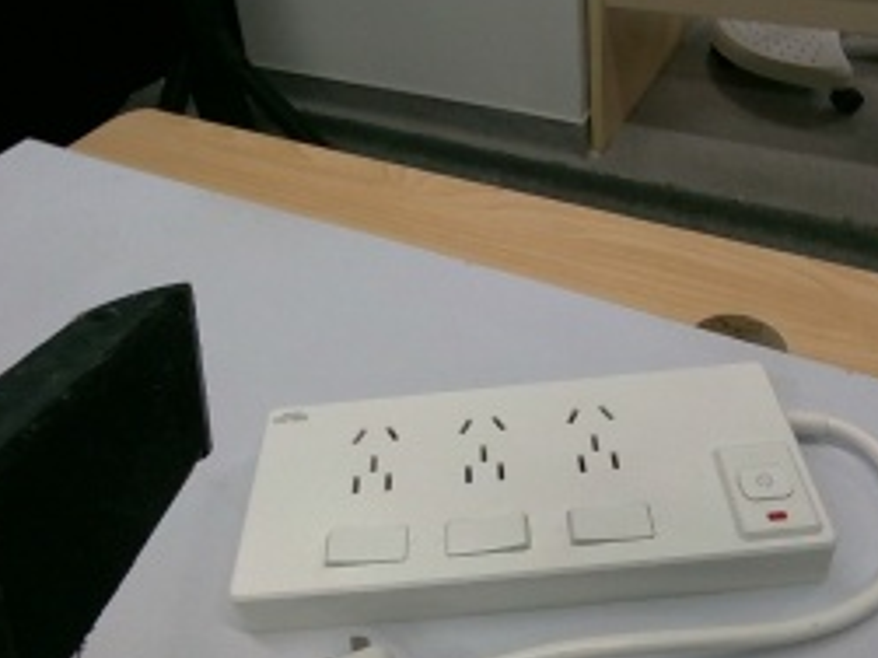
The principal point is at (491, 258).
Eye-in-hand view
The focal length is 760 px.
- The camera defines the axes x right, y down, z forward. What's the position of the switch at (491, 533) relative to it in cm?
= (0.0, 9.9, 27.2)
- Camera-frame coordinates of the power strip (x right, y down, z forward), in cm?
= (2.5, 8.8, 28.3)
